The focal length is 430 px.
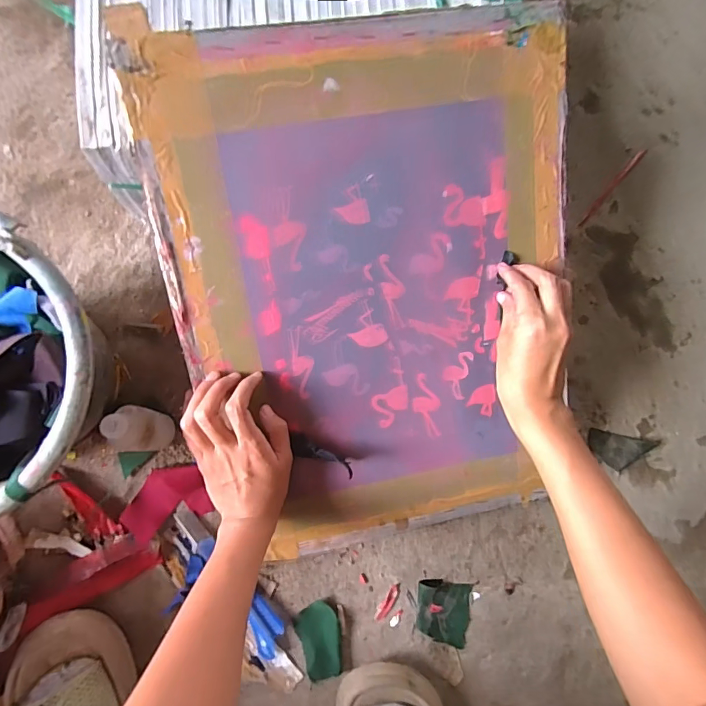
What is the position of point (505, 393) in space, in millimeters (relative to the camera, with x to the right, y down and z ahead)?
(128, 34, 356)

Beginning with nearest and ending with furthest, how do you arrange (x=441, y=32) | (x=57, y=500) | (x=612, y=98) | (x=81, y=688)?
(x=441, y=32)
(x=81, y=688)
(x=57, y=500)
(x=612, y=98)

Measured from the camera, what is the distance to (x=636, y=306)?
1.739 ft

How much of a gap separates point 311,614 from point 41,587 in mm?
271

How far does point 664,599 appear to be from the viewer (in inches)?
10.08

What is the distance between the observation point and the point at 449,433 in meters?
0.420

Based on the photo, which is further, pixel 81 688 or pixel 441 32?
pixel 81 688

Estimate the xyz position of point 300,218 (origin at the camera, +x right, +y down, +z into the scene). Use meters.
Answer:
(-0.043, -0.111, 0.349)

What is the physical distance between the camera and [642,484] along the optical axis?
499 millimetres

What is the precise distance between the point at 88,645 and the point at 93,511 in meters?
0.118

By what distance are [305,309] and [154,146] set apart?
169 millimetres

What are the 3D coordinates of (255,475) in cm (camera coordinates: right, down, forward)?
(-8.2, 10.4, 36.1)

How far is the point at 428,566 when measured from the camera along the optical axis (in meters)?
0.468

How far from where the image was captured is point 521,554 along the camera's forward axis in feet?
1.561

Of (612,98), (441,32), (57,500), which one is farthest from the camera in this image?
(612,98)

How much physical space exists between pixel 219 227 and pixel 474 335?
0.804ft

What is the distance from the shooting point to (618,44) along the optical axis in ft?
1.906

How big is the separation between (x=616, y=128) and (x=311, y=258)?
0.487 meters

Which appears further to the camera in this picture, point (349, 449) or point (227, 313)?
point (349, 449)

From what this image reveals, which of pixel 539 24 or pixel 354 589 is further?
pixel 354 589

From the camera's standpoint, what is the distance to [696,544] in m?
0.494

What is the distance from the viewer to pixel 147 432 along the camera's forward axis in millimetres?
404

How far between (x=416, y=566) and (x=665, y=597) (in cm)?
25.7
